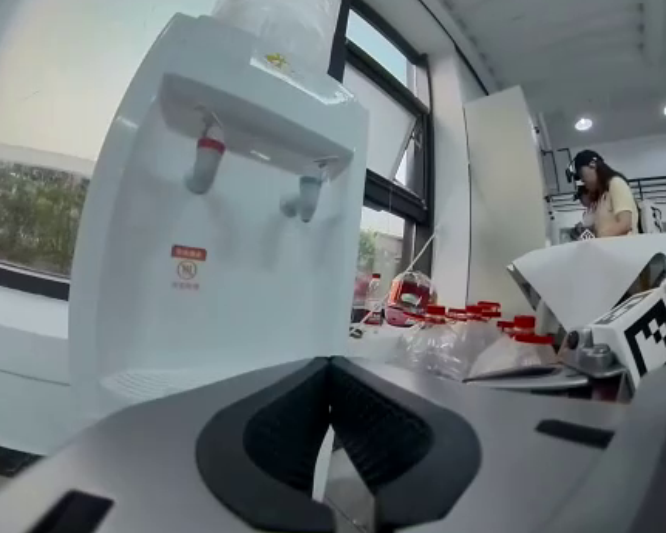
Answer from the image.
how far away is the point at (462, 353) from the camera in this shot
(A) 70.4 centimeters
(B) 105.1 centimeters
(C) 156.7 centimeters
A

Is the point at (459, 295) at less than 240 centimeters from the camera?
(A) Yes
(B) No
A

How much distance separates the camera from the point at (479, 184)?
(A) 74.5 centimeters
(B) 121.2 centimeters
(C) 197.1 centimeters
B

